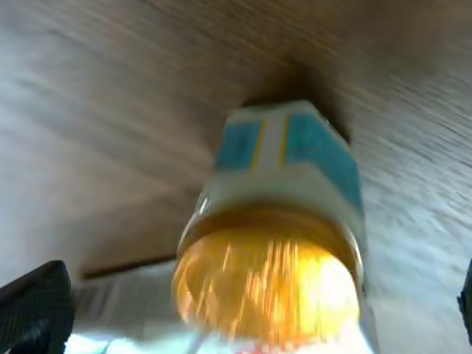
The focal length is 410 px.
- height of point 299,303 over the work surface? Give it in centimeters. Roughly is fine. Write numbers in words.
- Five centimetres.
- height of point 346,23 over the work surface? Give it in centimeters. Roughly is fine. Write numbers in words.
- Zero centimetres.
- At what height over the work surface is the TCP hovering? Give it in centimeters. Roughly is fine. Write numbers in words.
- Four centimetres.
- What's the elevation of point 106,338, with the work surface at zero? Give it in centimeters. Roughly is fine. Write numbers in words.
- Three centimetres.
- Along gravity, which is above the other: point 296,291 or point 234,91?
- Point 296,291.
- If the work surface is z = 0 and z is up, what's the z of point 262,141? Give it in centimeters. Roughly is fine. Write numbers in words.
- Two centimetres.
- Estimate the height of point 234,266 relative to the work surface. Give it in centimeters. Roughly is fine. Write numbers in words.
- Five centimetres.
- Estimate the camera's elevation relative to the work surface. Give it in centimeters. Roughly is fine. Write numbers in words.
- Ten centimetres.
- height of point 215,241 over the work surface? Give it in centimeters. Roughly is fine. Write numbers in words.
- Five centimetres.
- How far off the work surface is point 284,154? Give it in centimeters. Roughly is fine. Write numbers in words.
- Three centimetres.
